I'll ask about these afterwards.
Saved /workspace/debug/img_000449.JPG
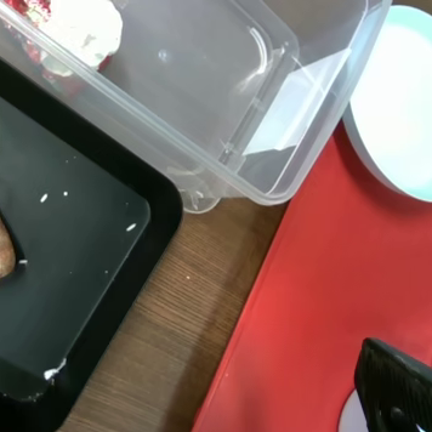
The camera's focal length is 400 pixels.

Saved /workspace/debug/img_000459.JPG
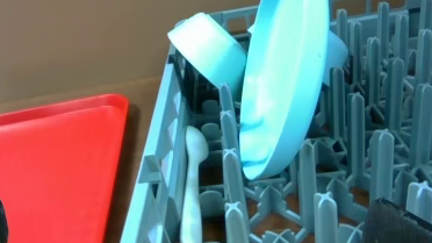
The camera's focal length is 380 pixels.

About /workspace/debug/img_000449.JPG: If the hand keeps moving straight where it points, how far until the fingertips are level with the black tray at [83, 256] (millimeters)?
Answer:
171 millimeters.
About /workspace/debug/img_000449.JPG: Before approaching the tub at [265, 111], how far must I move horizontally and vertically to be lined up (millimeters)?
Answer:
Right: 78 millimeters / up: 11 millimeters.
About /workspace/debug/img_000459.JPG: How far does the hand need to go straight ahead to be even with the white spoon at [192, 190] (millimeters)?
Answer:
180 millimeters.
